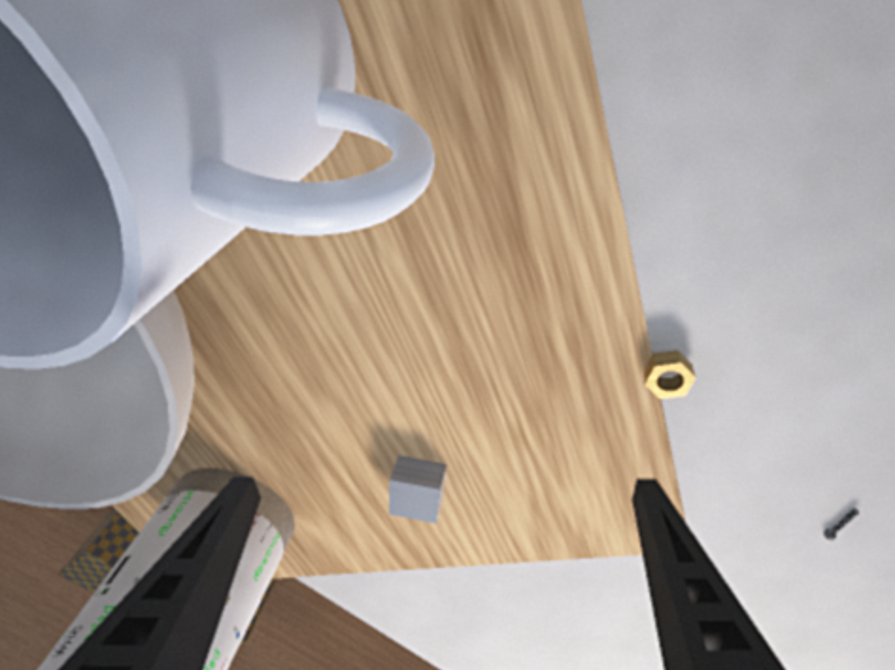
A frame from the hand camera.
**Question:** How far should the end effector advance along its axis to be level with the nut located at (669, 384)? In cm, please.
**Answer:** The fingertips would come level with the nut located at (669, 384) after a forward move of 9.5 centimeters.

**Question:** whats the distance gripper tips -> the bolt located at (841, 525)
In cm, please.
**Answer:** From the end effector fingertips to the bolt located at (841, 525) it is 22.9 centimeters.

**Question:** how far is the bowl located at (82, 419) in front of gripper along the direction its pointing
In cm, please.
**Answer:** The forward offset of the bowl located at (82, 419) from the gripper's fingertips along the gripper's axis is 10.8 centimeters.

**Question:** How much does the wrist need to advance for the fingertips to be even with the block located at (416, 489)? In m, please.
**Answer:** The forward offset of the block located at (416, 489) from the gripper's fingertips along the gripper's axis is 0.095 meters.

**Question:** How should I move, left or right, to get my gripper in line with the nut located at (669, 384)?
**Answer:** To reach the nut located at (669, 384), the hand has to go right.

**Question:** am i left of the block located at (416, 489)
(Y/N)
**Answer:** N

